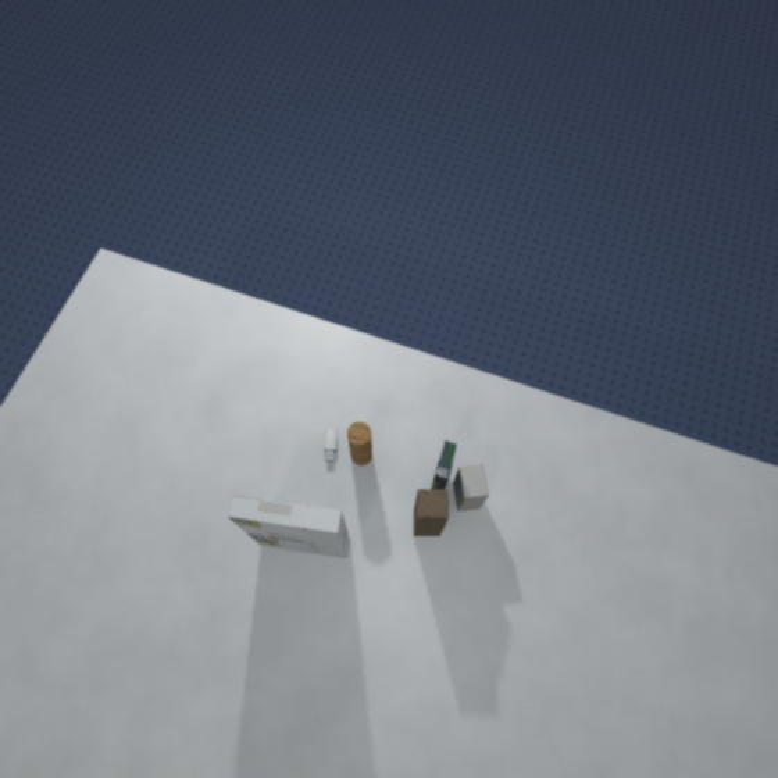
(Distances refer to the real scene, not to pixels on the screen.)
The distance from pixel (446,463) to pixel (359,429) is 9.8 cm.
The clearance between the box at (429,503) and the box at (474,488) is 1.9 cm.
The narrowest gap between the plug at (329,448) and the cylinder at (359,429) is 1.6 cm.
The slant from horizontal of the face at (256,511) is 0 degrees.
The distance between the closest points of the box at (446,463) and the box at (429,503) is 0.9 cm.
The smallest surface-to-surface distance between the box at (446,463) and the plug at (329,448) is 11.1 cm.
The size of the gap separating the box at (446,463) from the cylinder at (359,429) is 7.1 cm.
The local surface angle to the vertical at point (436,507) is 90 degrees.
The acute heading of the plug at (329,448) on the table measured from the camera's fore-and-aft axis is 0 degrees.
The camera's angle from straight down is 22 degrees.
